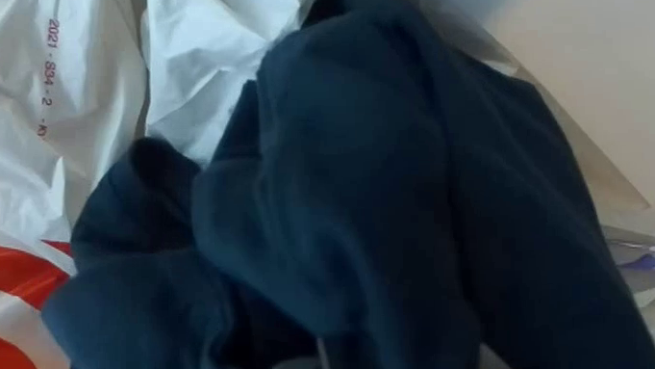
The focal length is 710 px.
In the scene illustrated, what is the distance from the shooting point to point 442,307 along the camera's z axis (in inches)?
4.71

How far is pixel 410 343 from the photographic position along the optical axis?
114 millimetres

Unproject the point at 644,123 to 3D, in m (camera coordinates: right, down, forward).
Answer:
(0.158, -0.029, 0.385)

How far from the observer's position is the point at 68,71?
309mm

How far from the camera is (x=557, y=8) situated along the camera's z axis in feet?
1.213

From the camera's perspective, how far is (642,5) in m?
0.371

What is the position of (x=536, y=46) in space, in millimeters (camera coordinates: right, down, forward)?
(101, -67, 374)

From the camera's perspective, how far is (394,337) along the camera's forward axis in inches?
4.52

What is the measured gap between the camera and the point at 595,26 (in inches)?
14.67

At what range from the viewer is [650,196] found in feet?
1.293

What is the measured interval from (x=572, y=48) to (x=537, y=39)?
0.018m

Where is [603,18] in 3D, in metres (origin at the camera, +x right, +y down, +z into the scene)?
(0.132, -0.079, 0.372)

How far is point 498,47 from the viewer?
363 mm
